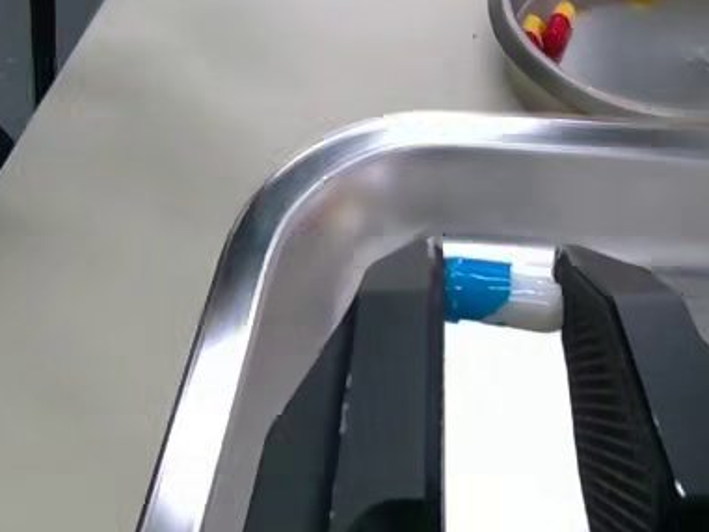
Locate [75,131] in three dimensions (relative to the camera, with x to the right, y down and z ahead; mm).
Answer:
(-84, -41, 229)

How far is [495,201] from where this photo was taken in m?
0.174

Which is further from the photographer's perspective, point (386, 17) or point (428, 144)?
point (386, 17)

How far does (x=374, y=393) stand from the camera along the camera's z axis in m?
0.069

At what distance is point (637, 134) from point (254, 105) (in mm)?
120

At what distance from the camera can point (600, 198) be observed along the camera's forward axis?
0.559ft

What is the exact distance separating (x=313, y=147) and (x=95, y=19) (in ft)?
0.427

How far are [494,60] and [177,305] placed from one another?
0.425 ft

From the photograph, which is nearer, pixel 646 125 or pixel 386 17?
pixel 646 125

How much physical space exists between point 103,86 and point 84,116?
0.014 m

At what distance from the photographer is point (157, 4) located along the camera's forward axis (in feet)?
0.871

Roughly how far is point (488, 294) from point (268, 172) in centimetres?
9.9

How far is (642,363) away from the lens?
2.63 inches

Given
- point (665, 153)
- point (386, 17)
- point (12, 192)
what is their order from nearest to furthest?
point (665, 153), point (12, 192), point (386, 17)

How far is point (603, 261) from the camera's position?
0.091m

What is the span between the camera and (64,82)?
0.798 ft

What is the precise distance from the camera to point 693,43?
0.236m

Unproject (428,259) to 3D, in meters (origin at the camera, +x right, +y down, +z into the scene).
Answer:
(0.009, -0.001, 0.089)

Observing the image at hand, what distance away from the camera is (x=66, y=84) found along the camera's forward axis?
24.2cm

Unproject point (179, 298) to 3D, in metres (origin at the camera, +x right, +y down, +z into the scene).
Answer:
(-0.044, 0.008, 0.191)

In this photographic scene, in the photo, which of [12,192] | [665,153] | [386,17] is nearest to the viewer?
[665,153]

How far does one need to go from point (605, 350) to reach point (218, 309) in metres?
0.099

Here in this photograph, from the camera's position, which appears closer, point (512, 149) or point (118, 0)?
point (512, 149)
